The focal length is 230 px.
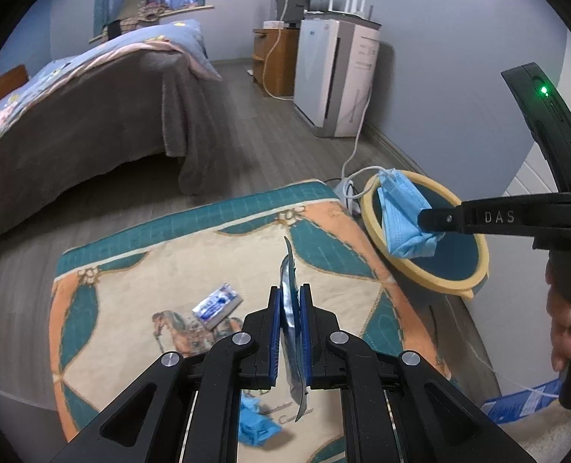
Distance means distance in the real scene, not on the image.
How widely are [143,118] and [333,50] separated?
73.6cm

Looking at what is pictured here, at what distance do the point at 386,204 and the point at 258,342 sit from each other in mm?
174

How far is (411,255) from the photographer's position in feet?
0.604

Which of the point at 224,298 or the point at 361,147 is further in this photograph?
the point at 361,147

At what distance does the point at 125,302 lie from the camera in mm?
246

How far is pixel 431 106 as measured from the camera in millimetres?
645

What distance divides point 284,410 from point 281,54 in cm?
163.4

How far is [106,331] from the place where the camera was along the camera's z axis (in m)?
0.216

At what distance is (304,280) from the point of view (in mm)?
286

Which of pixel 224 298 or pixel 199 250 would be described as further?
pixel 199 250

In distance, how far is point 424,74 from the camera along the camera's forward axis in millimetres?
610

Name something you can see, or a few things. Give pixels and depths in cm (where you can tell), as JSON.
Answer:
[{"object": "small blue-and-white packet", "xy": [217, 306], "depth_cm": 25.1}, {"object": "mask", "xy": [403, 223], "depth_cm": 18.7}, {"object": "brown blanket", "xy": [84, 112]}, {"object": "white air purifier", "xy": [335, 71], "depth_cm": 77.6}, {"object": "thin silvery foil wrapper", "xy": [290, 278]}, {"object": "crumpled blue scrap", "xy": [256, 427], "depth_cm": 14.6}]

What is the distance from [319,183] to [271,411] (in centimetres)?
35.9

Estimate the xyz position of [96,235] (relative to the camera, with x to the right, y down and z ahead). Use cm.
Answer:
(-62.4, 1.0, 58.2)

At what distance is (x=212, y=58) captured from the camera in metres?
2.278

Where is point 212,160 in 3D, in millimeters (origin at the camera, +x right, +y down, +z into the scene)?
(-286, -277, 850)

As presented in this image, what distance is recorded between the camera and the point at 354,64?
75.8cm

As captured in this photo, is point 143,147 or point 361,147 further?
point 361,147
